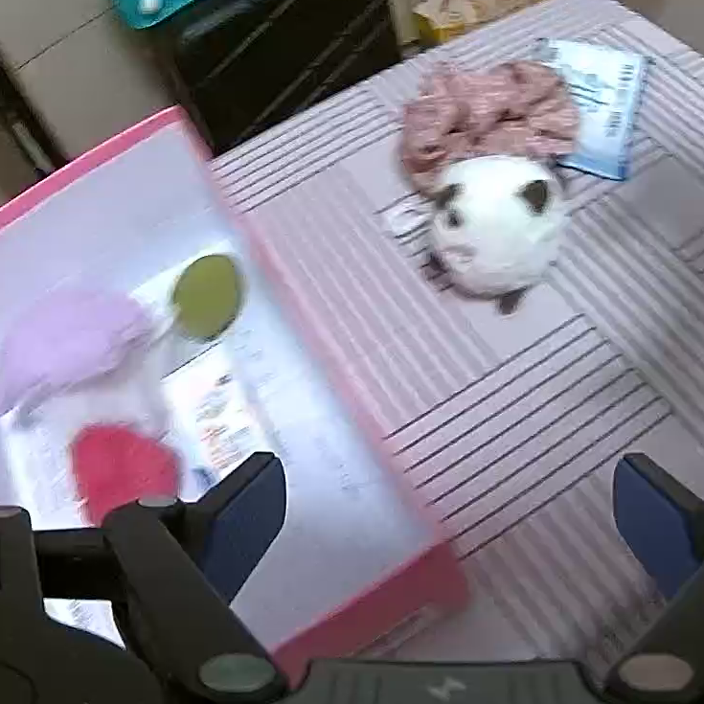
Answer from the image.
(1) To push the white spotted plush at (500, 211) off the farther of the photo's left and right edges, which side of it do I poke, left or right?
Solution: right
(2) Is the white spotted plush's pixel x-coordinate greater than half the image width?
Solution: yes
